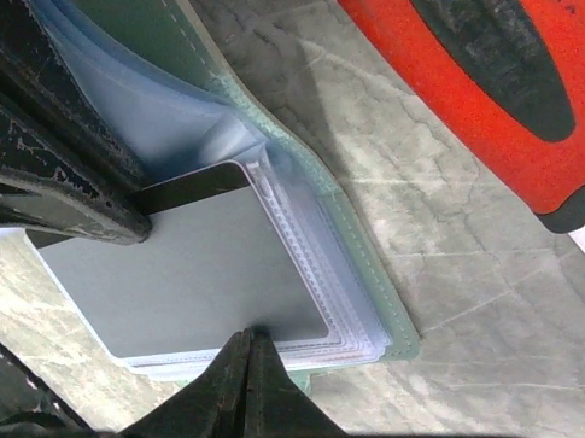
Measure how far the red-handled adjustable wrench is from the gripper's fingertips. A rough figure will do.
about 96 mm

